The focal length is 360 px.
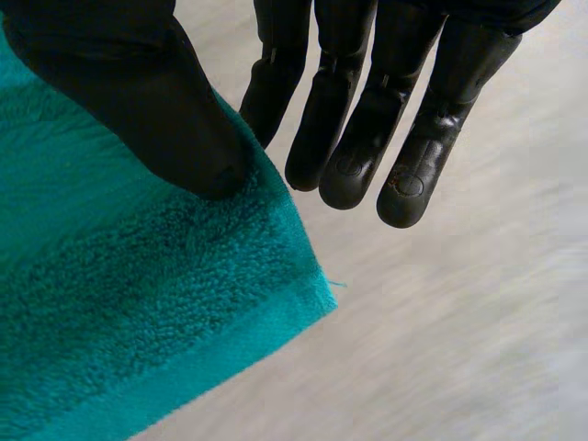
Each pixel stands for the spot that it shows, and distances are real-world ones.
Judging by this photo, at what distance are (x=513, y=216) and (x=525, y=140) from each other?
121mm

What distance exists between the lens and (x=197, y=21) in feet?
1.778

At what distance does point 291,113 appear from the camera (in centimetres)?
54.9

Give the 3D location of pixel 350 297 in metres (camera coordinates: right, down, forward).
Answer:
(0.089, 0.119, 0.542)

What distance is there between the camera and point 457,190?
554 mm

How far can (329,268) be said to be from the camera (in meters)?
0.542

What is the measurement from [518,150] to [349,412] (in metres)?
0.478

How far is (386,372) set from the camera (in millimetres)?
541

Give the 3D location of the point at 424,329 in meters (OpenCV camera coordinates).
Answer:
(0.202, 0.169, 0.544)

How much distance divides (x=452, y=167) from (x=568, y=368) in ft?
1.167

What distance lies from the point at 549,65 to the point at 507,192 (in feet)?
0.697

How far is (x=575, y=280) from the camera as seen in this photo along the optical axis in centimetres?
55.3

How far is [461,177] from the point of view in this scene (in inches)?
21.79

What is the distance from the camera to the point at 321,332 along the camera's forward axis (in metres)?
0.540

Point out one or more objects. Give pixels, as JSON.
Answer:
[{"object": "towel", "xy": [139, 322]}]
